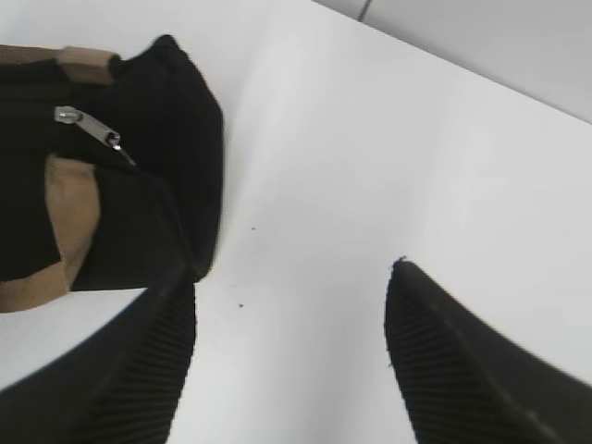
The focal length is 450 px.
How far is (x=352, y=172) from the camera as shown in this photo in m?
0.421

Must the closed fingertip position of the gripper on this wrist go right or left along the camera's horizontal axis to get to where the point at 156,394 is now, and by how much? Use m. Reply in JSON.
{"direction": "left", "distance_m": 0.026}

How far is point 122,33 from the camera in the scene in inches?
16.77

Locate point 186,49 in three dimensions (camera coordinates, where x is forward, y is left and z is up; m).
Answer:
(0.428, 0.105, 0.146)

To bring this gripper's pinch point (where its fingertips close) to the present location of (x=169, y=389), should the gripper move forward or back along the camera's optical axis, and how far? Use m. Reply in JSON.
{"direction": "back", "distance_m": 0.023}

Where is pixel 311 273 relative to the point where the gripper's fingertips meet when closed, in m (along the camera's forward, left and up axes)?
(0.283, -0.013, -0.035)

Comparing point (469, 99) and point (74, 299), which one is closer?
point (74, 299)

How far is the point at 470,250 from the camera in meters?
0.418

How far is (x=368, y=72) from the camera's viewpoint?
43.7cm

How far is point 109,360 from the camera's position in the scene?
7.5cm

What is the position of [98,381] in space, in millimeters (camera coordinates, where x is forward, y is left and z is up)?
(70, 30, -27)

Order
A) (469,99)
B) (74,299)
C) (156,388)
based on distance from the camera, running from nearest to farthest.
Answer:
1. (156,388)
2. (74,299)
3. (469,99)

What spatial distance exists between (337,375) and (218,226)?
165 millimetres

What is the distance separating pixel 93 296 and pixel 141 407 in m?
0.344

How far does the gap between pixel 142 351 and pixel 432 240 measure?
368mm

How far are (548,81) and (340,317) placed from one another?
0.978 feet

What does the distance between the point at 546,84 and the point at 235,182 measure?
0.312 metres

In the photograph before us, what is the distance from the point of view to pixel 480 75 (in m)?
0.467

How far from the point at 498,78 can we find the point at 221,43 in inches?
10.89

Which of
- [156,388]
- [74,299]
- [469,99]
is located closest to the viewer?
[156,388]

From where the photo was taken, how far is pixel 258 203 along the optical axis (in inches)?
16.15

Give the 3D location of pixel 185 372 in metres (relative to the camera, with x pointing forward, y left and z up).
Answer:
(0.110, 0.027, -0.040)

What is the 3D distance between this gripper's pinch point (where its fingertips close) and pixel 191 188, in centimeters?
25.5

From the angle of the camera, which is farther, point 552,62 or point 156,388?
point 552,62

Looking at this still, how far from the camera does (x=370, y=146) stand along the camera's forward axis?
0.426 meters

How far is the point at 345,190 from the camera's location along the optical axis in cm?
41.8

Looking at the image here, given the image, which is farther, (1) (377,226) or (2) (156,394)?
(1) (377,226)
